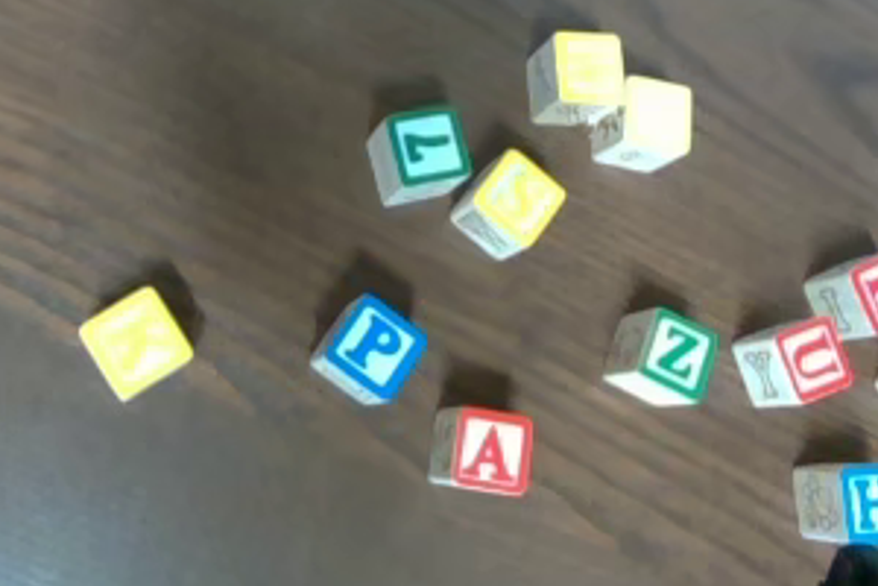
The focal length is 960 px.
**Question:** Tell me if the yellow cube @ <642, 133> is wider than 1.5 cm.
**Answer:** yes

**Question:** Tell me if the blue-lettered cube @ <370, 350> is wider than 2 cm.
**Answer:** yes

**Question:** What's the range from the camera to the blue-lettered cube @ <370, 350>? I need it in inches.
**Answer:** approx. 13.9 in

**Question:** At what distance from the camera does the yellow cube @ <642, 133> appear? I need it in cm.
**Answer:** approx. 39.3 cm

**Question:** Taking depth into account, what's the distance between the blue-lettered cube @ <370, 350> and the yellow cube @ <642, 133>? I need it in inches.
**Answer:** approx. 5.8 in

